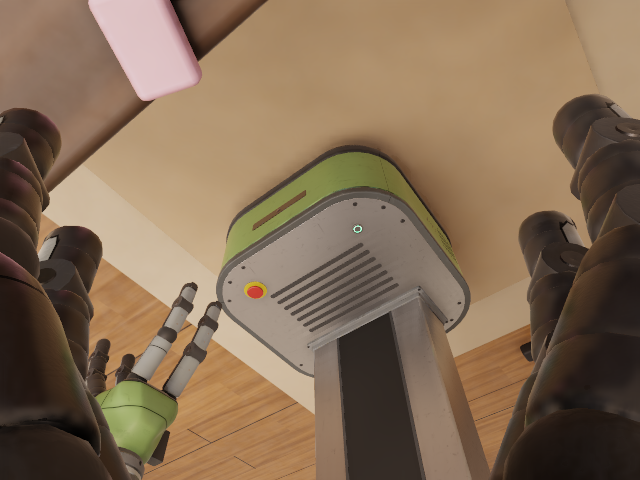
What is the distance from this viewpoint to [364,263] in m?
0.907

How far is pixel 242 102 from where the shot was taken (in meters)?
0.962

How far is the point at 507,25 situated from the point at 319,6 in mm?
365

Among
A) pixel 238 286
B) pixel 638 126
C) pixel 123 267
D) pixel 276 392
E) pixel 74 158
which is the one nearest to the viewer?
pixel 638 126

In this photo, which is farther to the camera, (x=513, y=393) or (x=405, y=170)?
(x=513, y=393)

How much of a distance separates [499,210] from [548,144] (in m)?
0.191

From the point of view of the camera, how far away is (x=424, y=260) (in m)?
0.908

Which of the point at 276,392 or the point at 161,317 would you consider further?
the point at 276,392

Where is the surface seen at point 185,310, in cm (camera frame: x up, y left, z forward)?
(-7.2, 13.8, 47.0)

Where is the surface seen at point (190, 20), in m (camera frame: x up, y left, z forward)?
(0.095, 0.056, 0.198)

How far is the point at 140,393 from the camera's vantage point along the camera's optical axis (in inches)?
16.29

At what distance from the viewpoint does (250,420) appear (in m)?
1.711

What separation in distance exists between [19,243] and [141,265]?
1.229 meters

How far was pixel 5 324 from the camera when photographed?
57 mm

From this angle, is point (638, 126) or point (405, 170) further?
point (405, 170)

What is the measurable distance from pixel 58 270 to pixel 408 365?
0.788 m

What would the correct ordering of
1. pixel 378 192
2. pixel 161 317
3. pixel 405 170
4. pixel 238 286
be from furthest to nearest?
pixel 161 317, pixel 405 170, pixel 238 286, pixel 378 192

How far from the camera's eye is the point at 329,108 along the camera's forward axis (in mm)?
975

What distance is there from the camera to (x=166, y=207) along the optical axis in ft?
3.652

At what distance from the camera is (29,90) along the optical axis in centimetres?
21.4

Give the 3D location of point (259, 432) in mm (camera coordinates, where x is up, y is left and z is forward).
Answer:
(-742, 233, 1761)

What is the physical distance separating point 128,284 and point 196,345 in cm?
92.0

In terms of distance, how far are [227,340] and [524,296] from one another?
89.8cm
